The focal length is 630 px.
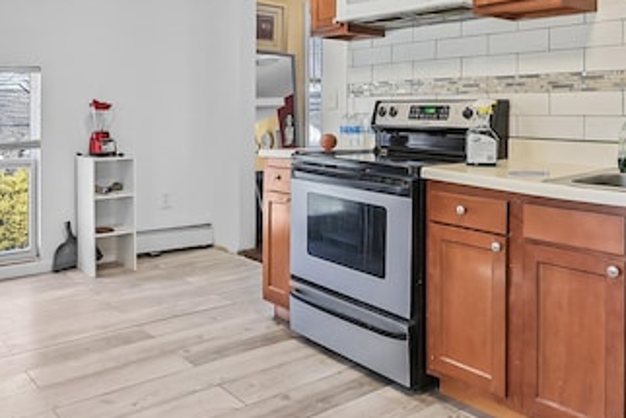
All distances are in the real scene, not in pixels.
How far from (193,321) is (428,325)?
4.45 feet

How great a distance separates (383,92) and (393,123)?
1.08 ft

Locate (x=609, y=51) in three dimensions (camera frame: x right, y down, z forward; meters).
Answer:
(1.16, -0.63, 2.50)

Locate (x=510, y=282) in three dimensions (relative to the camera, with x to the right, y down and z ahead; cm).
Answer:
(67, 24, 225)

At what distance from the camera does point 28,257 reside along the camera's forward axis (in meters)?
4.23

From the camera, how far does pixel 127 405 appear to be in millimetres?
2454

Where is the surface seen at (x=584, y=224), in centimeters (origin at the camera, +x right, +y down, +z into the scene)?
(83, 4, 201)

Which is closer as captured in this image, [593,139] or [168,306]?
[593,139]

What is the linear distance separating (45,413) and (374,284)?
135 centimetres

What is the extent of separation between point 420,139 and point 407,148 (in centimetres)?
10

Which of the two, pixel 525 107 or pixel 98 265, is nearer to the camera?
pixel 525 107

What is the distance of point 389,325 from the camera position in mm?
2622

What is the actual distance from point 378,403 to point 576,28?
1.71 meters

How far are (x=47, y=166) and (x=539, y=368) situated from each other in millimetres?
3340

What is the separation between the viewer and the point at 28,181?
4174 mm

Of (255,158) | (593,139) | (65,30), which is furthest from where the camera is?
(255,158)

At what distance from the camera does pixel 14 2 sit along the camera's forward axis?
3888 mm

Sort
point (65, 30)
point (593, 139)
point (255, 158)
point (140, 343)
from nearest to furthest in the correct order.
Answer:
point (593, 139) < point (140, 343) < point (65, 30) < point (255, 158)

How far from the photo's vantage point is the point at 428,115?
303 cm

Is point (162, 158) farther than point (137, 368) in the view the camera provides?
Yes

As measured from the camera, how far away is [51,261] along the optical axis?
429cm

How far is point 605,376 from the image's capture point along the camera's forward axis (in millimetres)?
2022

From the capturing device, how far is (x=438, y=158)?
299 cm
